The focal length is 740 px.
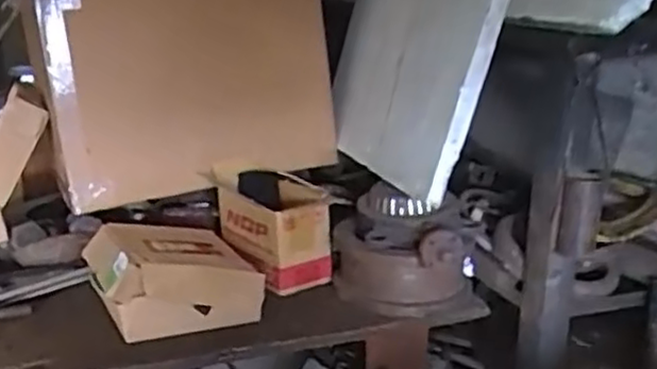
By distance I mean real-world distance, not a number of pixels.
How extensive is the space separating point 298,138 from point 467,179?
1.228 feet

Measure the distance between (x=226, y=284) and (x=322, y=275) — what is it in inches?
9.03

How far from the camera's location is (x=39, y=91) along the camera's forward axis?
1370 millimetres

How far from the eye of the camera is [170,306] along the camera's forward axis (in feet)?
3.373

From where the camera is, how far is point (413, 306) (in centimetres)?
117.0

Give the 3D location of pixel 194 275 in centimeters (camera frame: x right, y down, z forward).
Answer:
(-19.7, 13.4, 106.2)

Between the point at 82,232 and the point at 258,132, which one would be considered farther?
the point at 258,132

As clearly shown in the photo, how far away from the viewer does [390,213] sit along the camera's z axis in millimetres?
1218

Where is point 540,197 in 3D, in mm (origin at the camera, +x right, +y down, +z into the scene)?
(322, 20, 1177)

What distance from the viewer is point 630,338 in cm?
140.1

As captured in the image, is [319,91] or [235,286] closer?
[235,286]

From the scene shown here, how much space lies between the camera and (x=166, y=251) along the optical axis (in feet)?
3.780

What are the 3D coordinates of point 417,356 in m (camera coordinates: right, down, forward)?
(0.149, 0.294, 1.277)

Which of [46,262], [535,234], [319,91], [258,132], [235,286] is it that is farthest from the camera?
[258,132]

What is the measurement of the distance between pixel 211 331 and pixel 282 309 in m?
0.191

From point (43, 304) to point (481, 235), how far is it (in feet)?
2.464

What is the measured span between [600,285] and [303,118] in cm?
67.5

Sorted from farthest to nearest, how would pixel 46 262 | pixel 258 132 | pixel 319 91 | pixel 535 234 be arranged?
pixel 258 132 > pixel 319 91 > pixel 46 262 > pixel 535 234

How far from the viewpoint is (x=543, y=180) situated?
1.174 metres

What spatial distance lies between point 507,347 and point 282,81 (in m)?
0.719

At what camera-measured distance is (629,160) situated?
1693 millimetres

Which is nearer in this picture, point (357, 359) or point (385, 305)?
point (385, 305)

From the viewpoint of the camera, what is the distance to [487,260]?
123.8 centimetres
